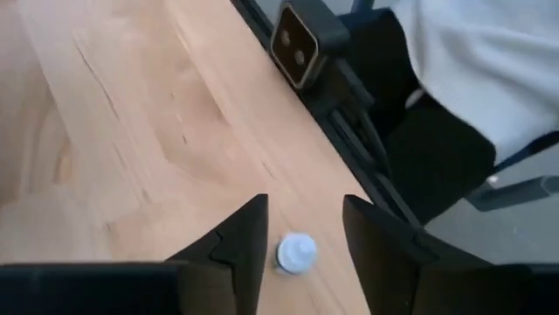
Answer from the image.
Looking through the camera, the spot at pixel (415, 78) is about 0.529m away.
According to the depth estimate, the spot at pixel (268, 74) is 0.218m from the camera.
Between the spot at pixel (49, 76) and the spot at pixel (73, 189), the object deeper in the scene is the spot at pixel (49, 76).
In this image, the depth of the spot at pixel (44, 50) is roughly 0.195m.
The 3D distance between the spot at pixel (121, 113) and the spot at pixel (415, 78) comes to 0.511m.
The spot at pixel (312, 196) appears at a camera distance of 0.183m.
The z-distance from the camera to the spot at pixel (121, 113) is 0.185m.
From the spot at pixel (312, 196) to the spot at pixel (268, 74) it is 0.101m.
